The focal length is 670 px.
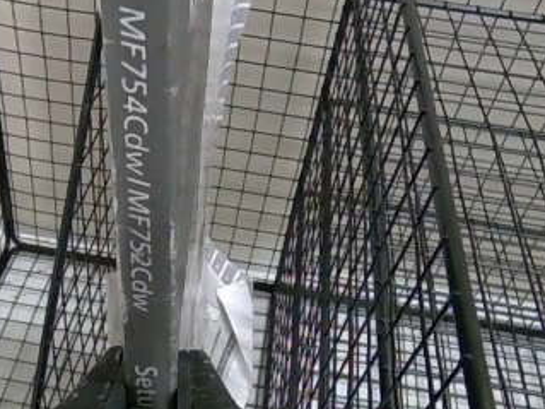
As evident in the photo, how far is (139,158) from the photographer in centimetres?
9.2

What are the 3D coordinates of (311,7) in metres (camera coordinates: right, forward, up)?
(0.017, 0.341, 0.094)

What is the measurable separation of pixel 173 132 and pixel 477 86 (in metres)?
0.31

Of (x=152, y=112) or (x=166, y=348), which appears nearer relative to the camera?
(x=152, y=112)

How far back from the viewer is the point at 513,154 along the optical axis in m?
0.40

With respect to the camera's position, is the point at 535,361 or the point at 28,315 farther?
the point at 535,361

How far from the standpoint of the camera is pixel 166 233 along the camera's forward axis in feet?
0.33

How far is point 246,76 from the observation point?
1.205 feet

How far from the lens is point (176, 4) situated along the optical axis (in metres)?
0.09

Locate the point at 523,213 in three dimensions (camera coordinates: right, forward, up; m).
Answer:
(0.151, 0.433, -0.007)

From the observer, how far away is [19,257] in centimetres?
42.8

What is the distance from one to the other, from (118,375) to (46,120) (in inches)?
11.96

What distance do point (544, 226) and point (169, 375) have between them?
1.214ft

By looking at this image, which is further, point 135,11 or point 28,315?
point 28,315

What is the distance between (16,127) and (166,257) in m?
0.32

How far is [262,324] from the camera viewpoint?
41.8 cm

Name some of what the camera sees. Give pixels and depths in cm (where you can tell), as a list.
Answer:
- printer setup guide [151, 125]: 8.9 cm
- black wire rack [398, 211]

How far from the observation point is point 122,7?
0.263ft
